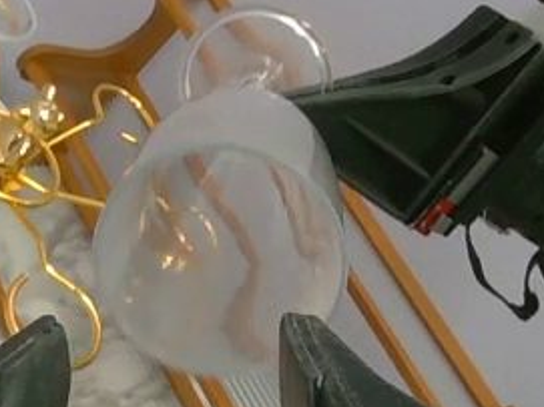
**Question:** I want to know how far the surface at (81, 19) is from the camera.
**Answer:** approx. 35 inches

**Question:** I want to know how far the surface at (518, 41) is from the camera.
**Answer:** approx. 14 inches

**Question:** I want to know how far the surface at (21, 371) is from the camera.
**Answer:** approx. 4 inches

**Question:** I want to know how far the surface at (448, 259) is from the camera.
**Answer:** approx. 32 inches

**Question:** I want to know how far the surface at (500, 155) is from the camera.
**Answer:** approx. 14 inches

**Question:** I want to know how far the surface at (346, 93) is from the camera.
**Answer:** approx. 14 inches

